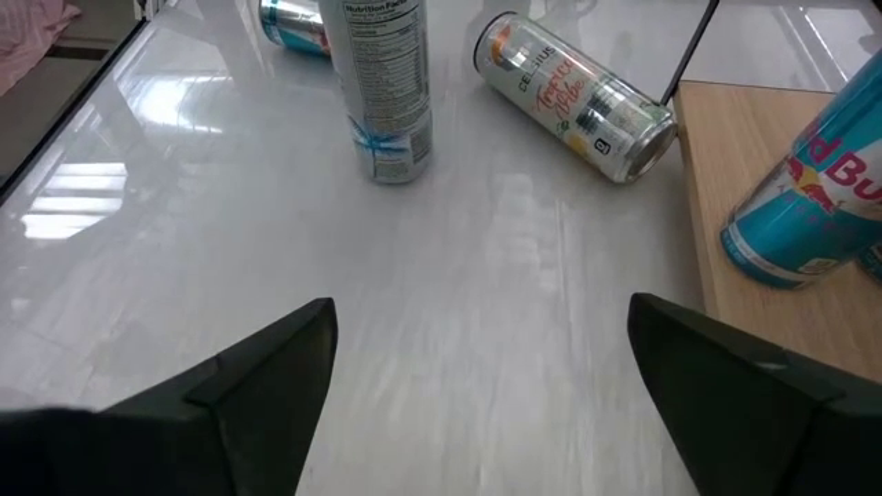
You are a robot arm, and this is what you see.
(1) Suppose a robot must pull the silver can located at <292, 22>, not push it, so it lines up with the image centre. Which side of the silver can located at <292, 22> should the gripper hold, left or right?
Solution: right
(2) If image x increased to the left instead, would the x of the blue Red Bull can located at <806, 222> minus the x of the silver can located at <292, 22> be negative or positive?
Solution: negative
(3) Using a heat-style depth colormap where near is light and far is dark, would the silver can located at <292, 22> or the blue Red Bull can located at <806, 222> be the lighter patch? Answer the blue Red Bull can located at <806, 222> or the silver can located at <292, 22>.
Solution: the blue Red Bull can
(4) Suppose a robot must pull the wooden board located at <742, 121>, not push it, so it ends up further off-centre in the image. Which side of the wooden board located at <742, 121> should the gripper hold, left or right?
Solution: right
